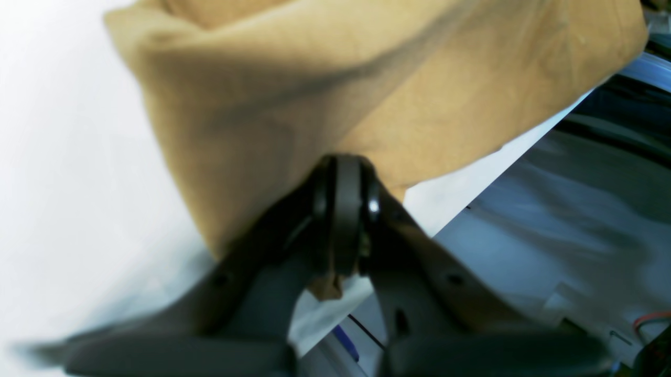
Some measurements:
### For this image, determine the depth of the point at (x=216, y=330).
0.052 m

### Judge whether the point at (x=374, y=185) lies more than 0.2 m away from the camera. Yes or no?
No

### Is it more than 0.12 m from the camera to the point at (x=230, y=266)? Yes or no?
No

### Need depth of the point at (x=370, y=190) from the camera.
0.093 m

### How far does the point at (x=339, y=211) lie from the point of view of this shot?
0.090 m

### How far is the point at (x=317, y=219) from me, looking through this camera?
0.091 m

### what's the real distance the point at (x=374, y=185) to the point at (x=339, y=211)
0.015 m

